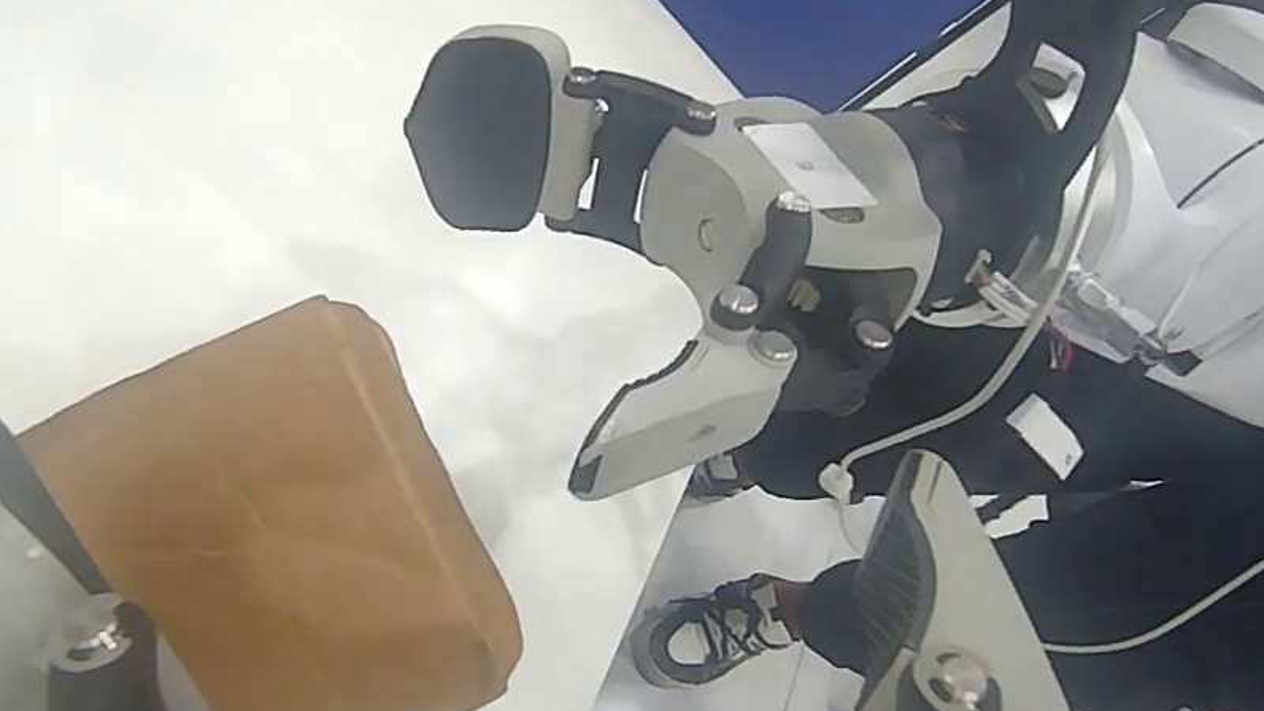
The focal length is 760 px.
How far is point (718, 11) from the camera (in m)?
0.499
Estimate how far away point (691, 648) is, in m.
1.151
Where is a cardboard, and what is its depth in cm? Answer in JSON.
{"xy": [264, 488], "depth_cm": 13.6}
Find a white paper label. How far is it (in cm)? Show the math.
Location: (1034, 418)
Endpoints: (1019, 405), (1076, 464)
Size in pixels = sqrt((1076 - 1019)^2 + (464 - 405)^2) = 82 px
Real size: about 2.4 cm
Depth = focal length * real size / size in pixels = 760 * 2.4 / 82 = 22.2 cm
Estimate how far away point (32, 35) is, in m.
0.248
